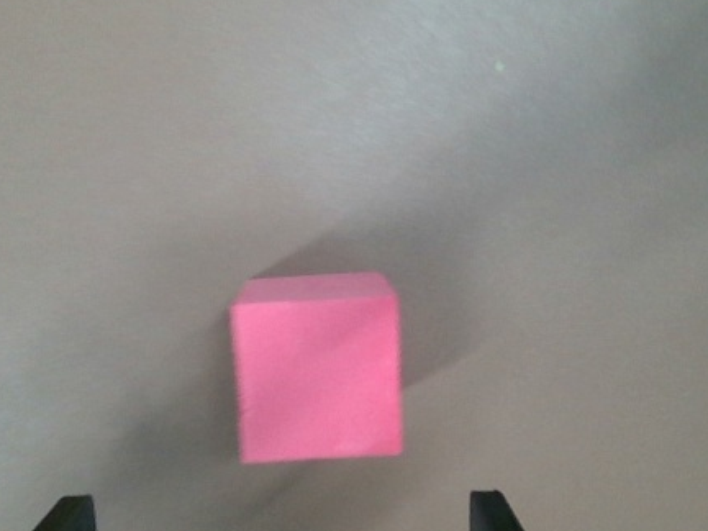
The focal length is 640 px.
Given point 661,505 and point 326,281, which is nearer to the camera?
point 326,281

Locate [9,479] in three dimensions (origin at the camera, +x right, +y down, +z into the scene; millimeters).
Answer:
(-162, 100, 288)

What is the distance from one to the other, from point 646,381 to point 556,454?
0.053 metres

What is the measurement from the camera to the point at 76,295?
27.8 centimetres

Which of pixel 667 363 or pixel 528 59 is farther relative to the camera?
pixel 667 363

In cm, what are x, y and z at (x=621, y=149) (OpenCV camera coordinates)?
(11.6, -5.0, 28.0)

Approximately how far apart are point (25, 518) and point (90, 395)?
0.229 feet

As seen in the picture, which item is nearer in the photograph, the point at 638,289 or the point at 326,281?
the point at 326,281

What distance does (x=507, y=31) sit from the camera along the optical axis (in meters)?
0.271

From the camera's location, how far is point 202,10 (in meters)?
0.264

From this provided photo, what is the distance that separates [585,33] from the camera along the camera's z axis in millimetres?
272

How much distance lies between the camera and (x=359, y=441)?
231mm

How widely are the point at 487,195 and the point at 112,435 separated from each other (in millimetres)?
202

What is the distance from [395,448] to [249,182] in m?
0.127

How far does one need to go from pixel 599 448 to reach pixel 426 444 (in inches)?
3.15

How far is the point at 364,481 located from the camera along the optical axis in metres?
0.295

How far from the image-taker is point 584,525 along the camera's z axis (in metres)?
0.302

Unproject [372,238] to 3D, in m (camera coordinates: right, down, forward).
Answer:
(0.008, -0.012, 0.280)

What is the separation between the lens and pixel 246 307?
222 millimetres

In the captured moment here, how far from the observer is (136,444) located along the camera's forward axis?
28.8cm

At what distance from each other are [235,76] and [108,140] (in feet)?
0.201
